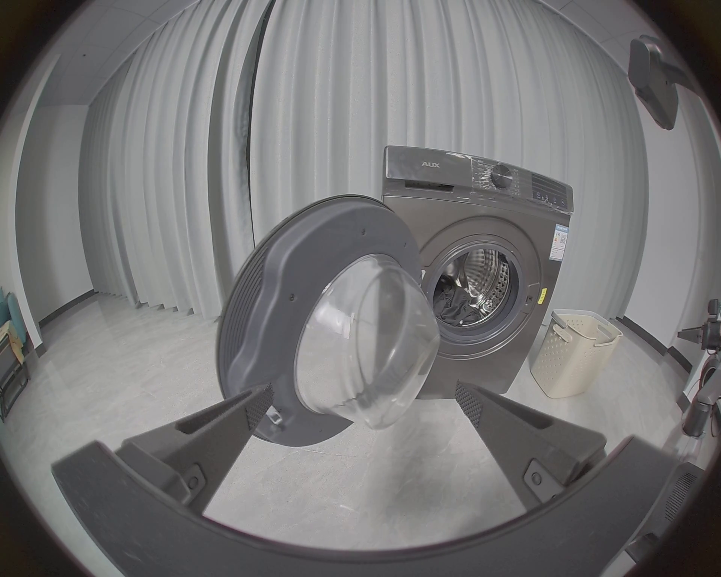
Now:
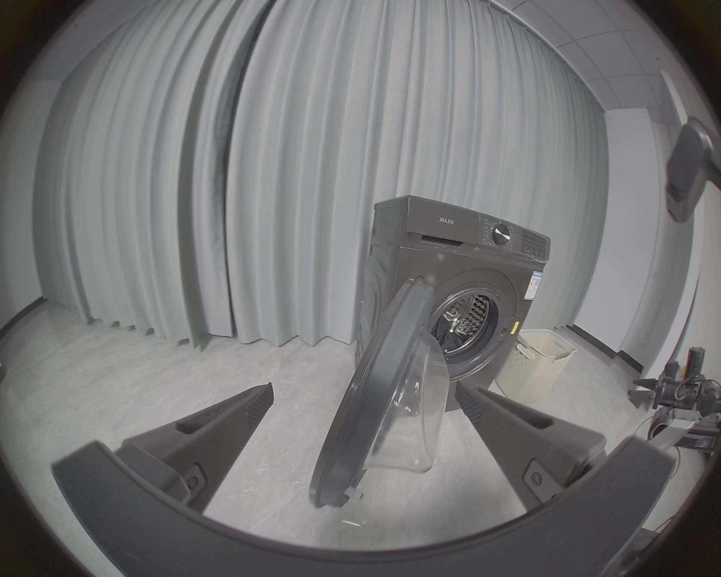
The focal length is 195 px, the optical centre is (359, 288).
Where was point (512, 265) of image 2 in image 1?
[524, 213]
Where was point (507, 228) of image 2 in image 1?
[510, 171]
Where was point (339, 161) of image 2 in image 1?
[349, 143]
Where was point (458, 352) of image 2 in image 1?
[476, 325]
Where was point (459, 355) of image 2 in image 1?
[477, 329]
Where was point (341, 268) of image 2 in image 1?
hidden
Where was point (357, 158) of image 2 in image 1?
[365, 137]
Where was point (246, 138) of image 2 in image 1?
[263, 133]
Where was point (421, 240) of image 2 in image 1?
[405, 187]
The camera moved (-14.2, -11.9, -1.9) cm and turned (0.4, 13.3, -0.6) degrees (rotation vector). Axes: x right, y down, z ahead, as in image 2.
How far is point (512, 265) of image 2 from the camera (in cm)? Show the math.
In image 1: (524, 213)
Lens distortion: too large to triangulate
Depth by eye: about 51.5 cm
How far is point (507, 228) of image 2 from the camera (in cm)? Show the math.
In image 1: (510, 171)
Lens distortion: too large to triangulate
Depth by eye: about 46.3 cm
